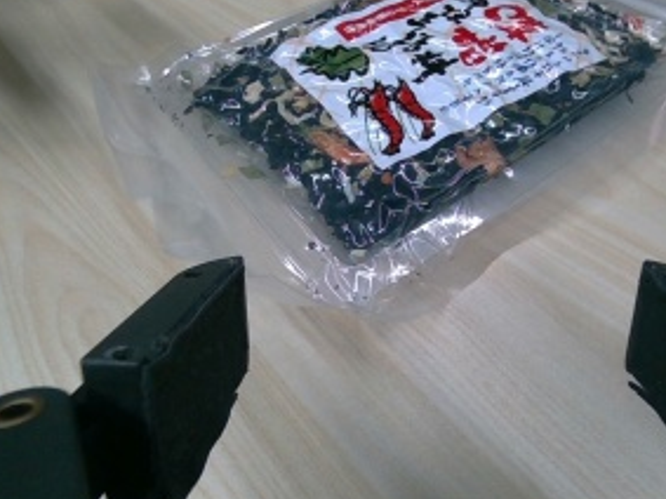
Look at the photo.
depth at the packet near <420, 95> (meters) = 0.207
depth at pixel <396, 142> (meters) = 0.194
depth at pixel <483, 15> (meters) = 0.233
